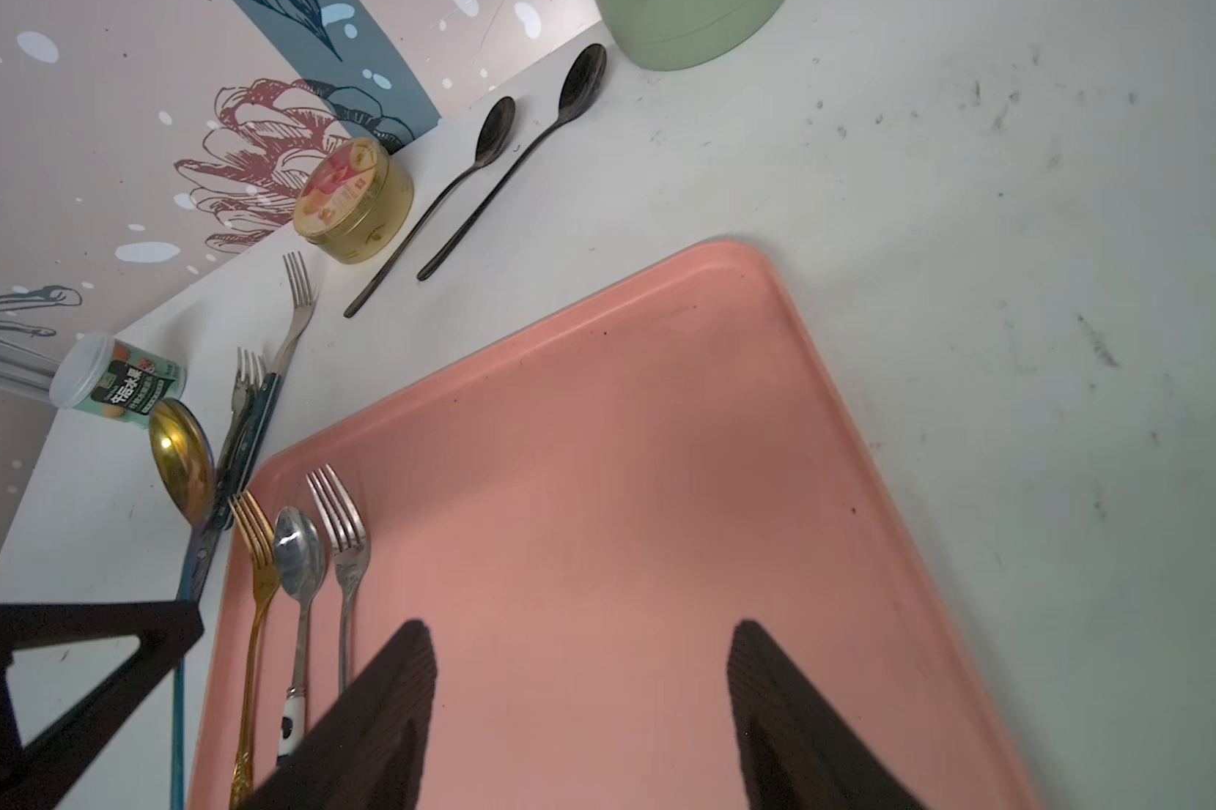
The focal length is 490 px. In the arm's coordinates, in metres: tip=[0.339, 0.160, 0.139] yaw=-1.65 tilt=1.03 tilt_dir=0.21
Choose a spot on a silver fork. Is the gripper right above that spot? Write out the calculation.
Silver fork: at (341, 532)
Where the gripper would land: (717, 652)
Offset right in the image ≈ -0.220 m
Offset up in the image ≈ 0.058 m
Image right, in the arm's axes = (cos(yaw), sin(yaw)) = (cos(-1.65), sin(-1.65)) = (-0.079, -0.997)
Image up, in the arm's axes = (-sin(yaw), cos(yaw)) = (0.997, -0.079)
Move = offset right × image right + offset up × image up = -0.220 × (-0.079, -0.997) + 0.058 × (0.997, -0.079) = (0.075, 0.215) m
New position = tip + move = (0.339, 0.160) + (0.075, 0.215) = (0.414, 0.375) m
Length of the move = √(0.075² + 0.215²) = 0.228 m
Lined up (within 0.02 m)? 0.228 ≥ 0.02, so no
